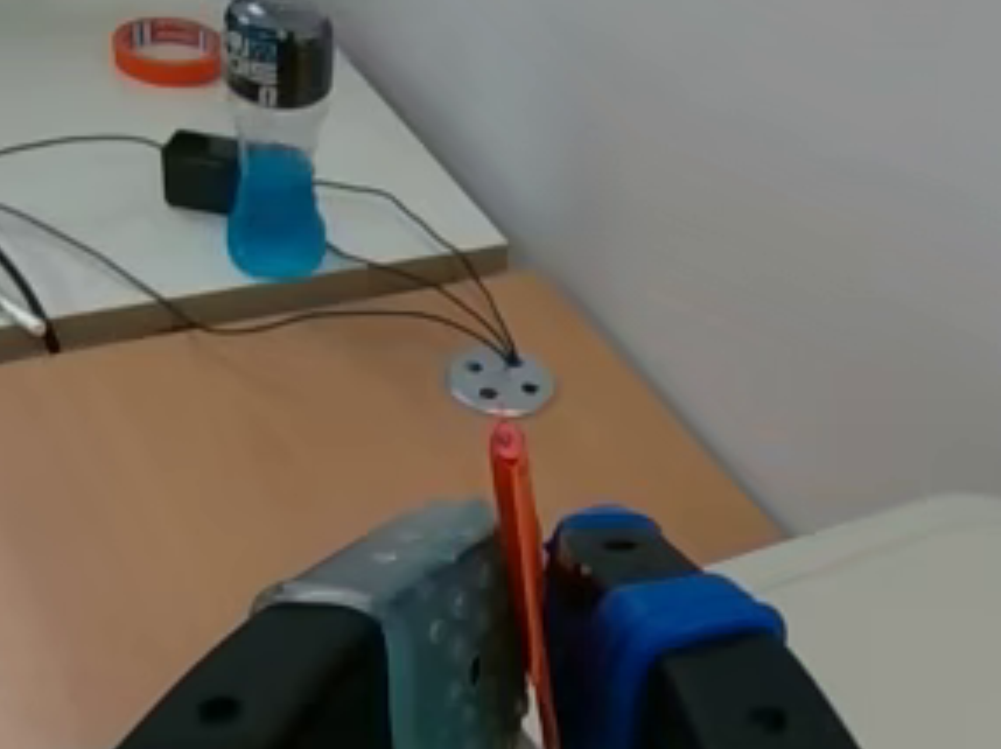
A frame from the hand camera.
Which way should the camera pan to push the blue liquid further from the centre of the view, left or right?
right
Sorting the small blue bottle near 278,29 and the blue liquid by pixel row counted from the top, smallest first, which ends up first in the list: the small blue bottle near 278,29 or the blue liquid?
the small blue bottle
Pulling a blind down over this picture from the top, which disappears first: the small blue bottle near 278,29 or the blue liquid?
the small blue bottle
